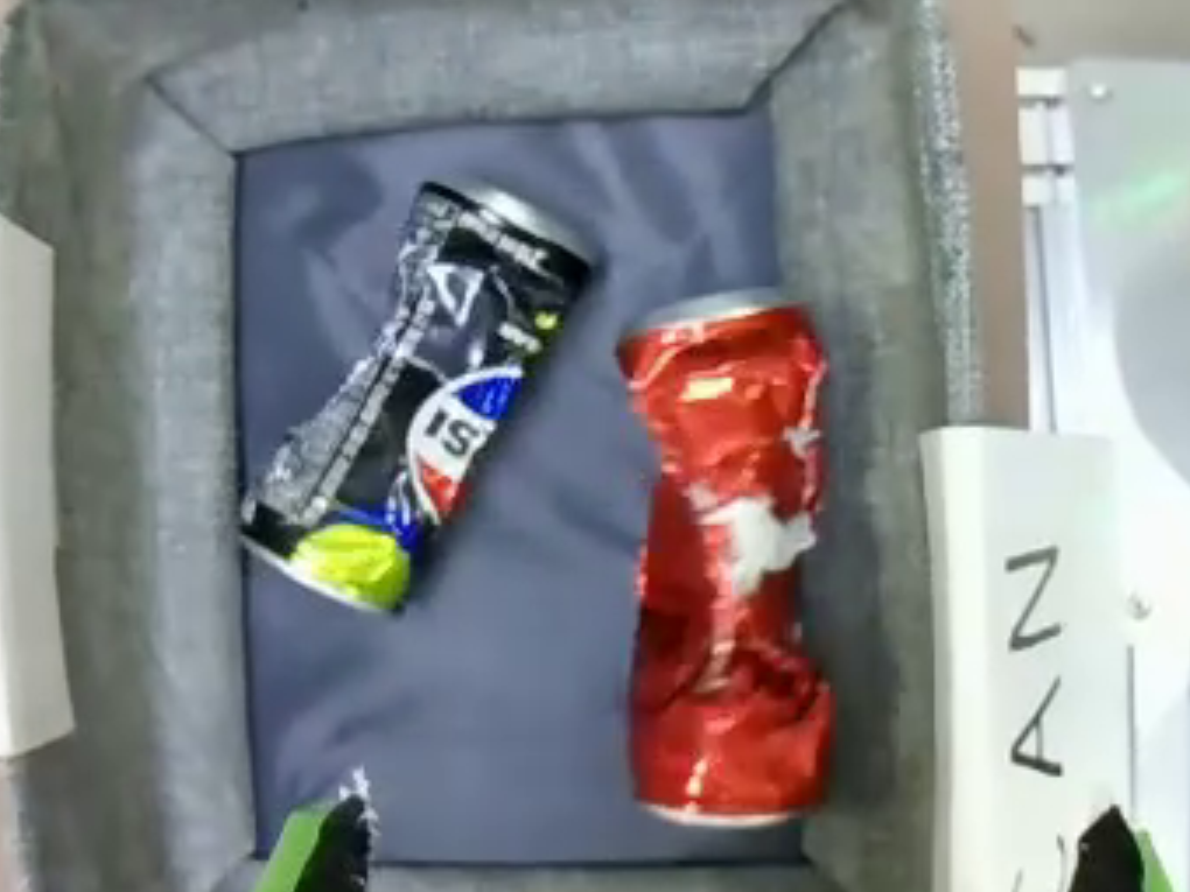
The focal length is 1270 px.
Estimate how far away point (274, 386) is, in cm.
36.2
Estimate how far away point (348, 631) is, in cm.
36.1
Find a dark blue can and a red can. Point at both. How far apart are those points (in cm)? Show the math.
Dark blue can: at (400, 393), depth: about 32.2 cm
Red can: at (726, 561), depth: about 30.9 cm
Offset across the image: about 9.3 cm
Depth offset = 32.2 - 30.9 = 1.3 cm
Distance = sqrt(offset across the image^2 + depth offset^2) = sqrt(9.3^2 + 1.3^2) = 9.4 cm
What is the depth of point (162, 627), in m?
0.346
